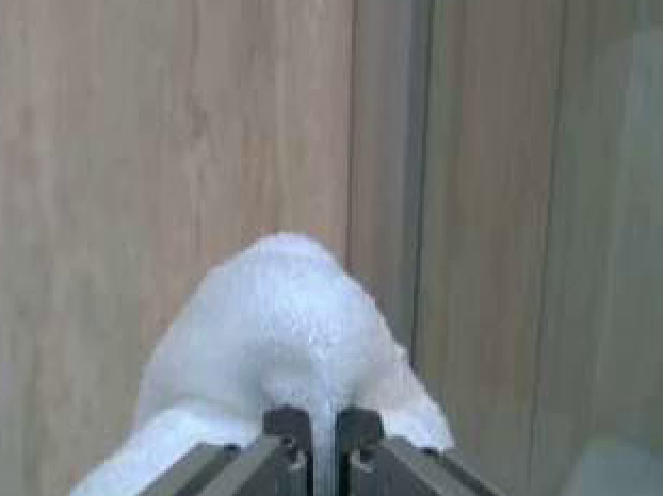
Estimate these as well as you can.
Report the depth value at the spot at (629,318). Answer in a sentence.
In this image, the depth of the spot at (629,318) is roughly 0.419m.
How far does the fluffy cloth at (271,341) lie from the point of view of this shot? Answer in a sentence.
The distance between the lens and the fluffy cloth at (271,341) is 0.187m.
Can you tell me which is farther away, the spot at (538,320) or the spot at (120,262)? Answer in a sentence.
Ranking the spot at (538,320) and the spot at (120,262) by depth, the farther comes out as the spot at (538,320).
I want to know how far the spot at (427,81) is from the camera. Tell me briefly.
The camera is separated from the spot at (427,81) by 0.450m.
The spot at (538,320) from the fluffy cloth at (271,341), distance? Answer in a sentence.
The distance separating the spot at (538,320) and the fluffy cloth at (271,341) is roughly 0.302m.
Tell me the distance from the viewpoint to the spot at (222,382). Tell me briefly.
Measured from the camera, the spot at (222,382) is 0.192m away.
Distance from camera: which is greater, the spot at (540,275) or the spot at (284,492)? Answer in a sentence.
When the spot at (540,275) and the spot at (284,492) are compared by camera distance, the farther is the spot at (540,275).
